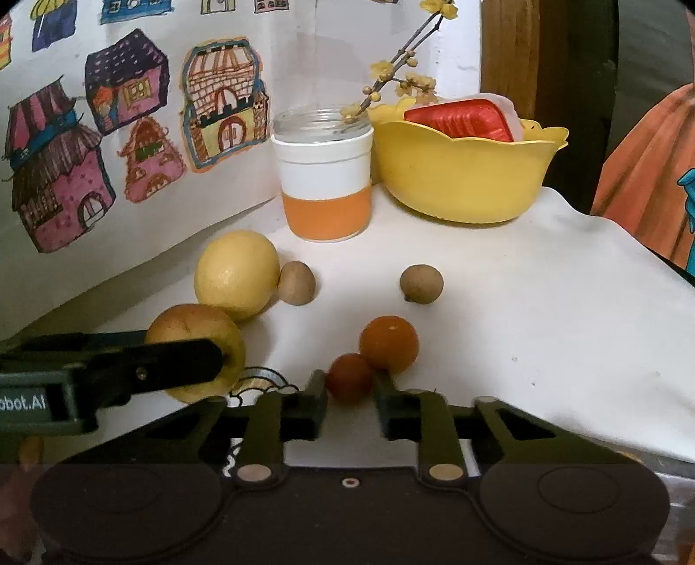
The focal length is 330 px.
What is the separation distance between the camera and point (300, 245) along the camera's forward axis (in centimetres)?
28.4

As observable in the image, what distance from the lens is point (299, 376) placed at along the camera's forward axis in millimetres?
177

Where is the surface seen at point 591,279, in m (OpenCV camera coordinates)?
(0.216, -0.006, 0.232)

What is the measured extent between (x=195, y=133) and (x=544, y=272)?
0.983 ft

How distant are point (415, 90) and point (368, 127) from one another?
0.222ft

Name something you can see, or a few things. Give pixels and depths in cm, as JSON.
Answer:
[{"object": "small orange", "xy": [389, 344], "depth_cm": 16.2}, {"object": "lemon", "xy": [236, 274], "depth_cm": 18.5}, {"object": "white tablecloth", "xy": [544, 295], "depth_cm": 22.0}, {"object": "yellow plastic bowl", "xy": [467, 173], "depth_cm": 23.8}, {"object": "small red fruit", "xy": [349, 376], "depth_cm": 15.4}]

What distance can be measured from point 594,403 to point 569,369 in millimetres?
29

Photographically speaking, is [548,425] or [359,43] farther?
[359,43]

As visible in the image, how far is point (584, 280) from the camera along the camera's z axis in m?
0.232

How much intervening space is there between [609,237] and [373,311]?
30.3cm

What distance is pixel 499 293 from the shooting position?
0.225 m

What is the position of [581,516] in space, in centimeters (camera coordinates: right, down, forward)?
(4.0, 3.9, 3.4)

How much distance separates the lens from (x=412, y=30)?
0.320 m

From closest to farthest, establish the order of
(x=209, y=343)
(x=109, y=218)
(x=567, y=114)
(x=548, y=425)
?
1. (x=548, y=425)
2. (x=209, y=343)
3. (x=109, y=218)
4. (x=567, y=114)

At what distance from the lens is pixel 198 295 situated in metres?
0.193

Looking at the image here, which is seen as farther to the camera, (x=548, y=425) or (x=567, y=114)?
(x=567, y=114)

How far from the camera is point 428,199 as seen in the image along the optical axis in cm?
28.2

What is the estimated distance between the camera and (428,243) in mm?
280
